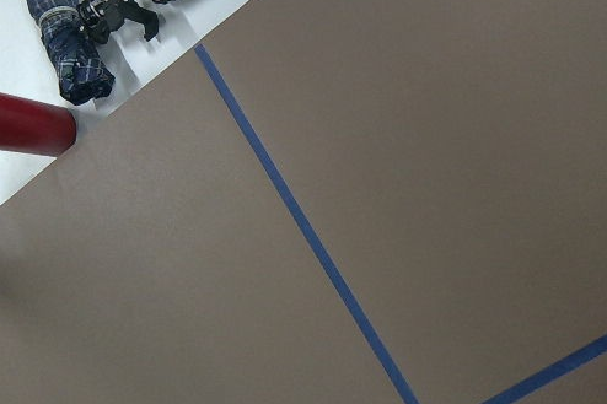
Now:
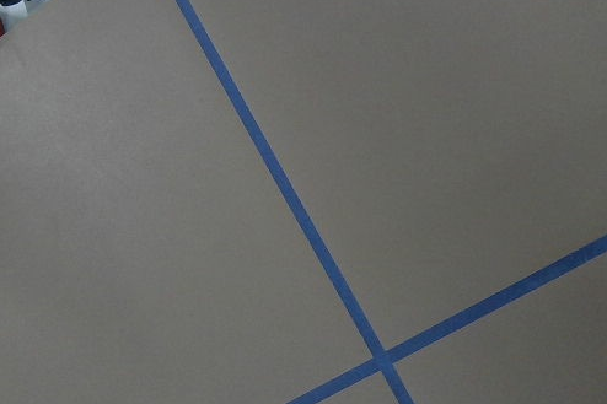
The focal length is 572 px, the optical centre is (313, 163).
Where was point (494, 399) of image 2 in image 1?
out of view
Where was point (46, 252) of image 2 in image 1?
[122, 335]
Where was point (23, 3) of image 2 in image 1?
[92, 101]
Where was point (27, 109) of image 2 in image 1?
[101, 206]
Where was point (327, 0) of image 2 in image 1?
[363, 101]
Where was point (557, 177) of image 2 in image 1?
[588, 261]
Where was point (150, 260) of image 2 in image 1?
[214, 342]
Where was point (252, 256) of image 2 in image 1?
[306, 338]
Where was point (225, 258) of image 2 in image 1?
[282, 340]
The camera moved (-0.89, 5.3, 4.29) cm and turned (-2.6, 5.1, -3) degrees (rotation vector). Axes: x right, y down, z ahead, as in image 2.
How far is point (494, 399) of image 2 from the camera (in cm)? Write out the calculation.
Match in image 1: out of view, so can't triangulate
Estimated depth ≈ 40.3 cm
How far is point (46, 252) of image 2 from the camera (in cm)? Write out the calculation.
Match in image 1: (122, 335)
Lens distortion: small
Corrected for the turn = (122, 335) rotated by (2.6, -5.1, 3) degrees = (58, 301)
Shift in y = 301 - 252 = 49 px
Pixels from centre = 301 - 163 = 138 px
Depth = (focal length * move down - pixels from centre * move ahead) / shift = (572 * 5.3 - 138 * 4.29) / 49 = (3031.6 - 592.02) / 49 = 2439.58 / 49 = 49.8 cm
